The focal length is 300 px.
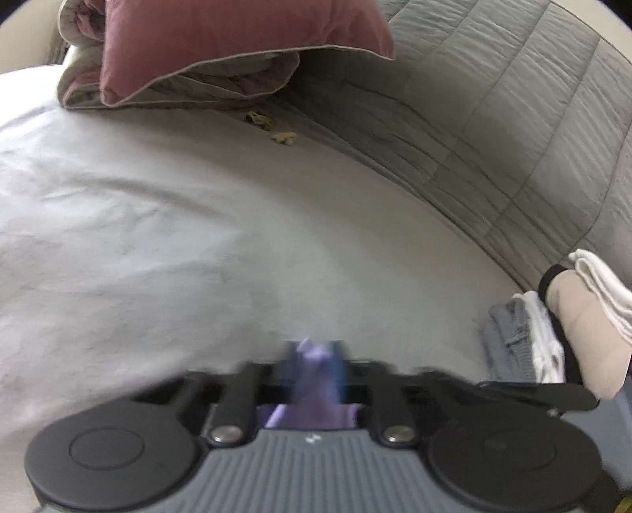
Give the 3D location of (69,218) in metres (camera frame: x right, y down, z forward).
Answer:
(-0.172, -0.042, 0.152)

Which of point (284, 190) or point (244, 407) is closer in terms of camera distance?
point (244, 407)

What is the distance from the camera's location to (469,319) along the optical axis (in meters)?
0.284

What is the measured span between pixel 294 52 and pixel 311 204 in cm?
40.2

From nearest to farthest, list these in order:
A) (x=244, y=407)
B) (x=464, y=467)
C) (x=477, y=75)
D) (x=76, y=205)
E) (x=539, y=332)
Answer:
(x=464, y=467), (x=244, y=407), (x=76, y=205), (x=539, y=332), (x=477, y=75)

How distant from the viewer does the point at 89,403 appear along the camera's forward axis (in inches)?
3.60

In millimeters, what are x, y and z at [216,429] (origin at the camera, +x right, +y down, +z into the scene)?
(-23, 36, 62)

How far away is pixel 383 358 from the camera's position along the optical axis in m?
0.193

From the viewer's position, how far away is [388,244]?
12.50 inches

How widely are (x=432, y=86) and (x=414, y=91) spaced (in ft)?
0.125

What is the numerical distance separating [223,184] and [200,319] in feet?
0.531

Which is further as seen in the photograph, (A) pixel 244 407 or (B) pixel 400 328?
(B) pixel 400 328

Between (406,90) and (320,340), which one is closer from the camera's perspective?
(320,340)

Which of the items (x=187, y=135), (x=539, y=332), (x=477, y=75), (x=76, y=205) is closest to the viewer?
(x=76, y=205)

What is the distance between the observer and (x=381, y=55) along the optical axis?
33.7cm

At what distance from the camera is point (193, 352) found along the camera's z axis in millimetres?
136

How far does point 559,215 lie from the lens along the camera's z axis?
356 mm

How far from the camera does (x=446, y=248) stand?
0.379m

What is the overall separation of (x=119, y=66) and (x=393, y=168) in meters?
0.477

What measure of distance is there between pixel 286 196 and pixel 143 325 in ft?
0.673

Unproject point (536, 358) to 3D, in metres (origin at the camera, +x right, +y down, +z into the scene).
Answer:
(0.208, 0.074, 0.210)

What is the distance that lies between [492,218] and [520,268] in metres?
0.102

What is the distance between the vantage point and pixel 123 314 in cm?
13.0
